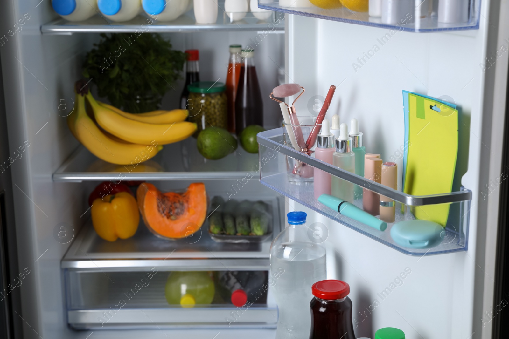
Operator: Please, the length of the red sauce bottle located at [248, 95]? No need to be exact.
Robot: 0.2 m
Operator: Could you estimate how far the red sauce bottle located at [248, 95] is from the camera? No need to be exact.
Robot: 1.5 m
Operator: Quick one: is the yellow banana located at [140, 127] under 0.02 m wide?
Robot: no
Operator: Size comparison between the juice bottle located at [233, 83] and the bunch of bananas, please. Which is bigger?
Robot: the bunch of bananas
